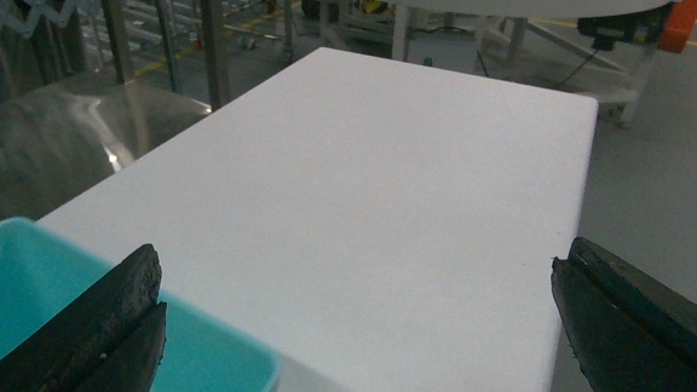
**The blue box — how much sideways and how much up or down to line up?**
Left 22.7 centimeters, then down 18.7 centimeters

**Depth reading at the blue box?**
About 33.5 centimeters

